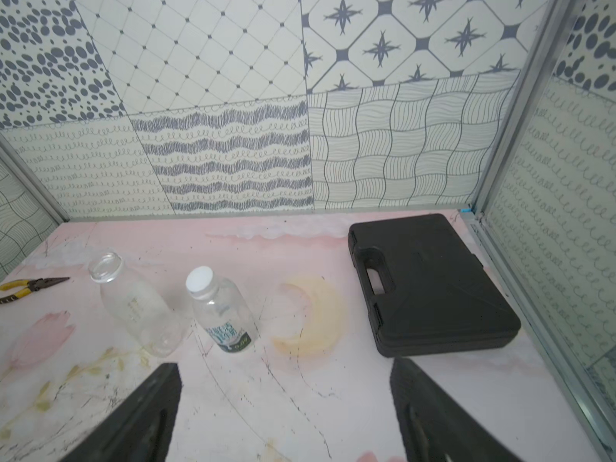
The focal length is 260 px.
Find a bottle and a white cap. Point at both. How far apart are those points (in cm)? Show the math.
Bottle: pixel (133, 300), depth ≈ 36.5 cm
White cap: pixel (200, 278), depth ≈ 34.6 cm
Offset across the image ≈ 10.6 cm
Depth offset = 36.5 - 34.6 = 1.9 cm
Distance = √(offset across the image² + depth offset²) = √(10.6² + 1.9²) = 10.8 cm
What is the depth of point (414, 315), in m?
0.373
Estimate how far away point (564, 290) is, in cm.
42.2
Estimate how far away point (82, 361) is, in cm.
46.3
